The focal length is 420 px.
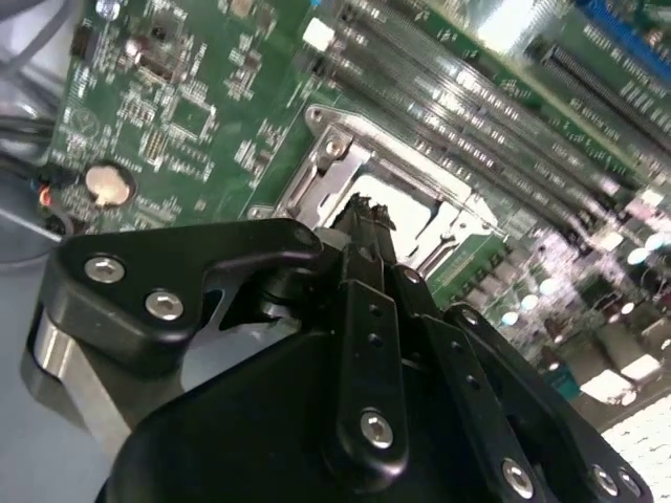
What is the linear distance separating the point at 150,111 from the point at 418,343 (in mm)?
150

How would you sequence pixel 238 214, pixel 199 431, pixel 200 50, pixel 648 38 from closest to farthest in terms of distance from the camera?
pixel 199 431 → pixel 648 38 → pixel 200 50 → pixel 238 214

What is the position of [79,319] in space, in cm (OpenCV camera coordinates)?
(-4.1, 1.1, 6.6)

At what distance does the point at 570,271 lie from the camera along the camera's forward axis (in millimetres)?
208

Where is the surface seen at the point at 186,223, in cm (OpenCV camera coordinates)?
(-7.3, -1.3, 20.6)

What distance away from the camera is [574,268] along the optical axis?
0.207m

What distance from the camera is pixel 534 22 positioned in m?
0.150

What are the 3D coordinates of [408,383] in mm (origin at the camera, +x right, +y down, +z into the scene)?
(16, 28, 86)

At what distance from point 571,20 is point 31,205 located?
25.5cm

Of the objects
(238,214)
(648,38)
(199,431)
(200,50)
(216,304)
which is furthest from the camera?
(238,214)

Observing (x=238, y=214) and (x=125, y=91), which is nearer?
(x=125, y=91)

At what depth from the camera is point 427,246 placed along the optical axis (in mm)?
198

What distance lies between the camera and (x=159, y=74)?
0.516 feet

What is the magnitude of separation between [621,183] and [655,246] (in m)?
0.037

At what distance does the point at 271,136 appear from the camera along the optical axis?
0.590ft

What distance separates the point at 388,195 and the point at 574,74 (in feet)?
0.270

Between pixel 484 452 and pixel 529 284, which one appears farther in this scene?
pixel 529 284

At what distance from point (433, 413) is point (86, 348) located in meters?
0.063

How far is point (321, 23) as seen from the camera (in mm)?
140

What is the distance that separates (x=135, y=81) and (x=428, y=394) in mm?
166

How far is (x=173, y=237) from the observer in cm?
8.7

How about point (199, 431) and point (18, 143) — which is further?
point (18, 143)

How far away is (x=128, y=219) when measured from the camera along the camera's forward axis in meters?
0.208
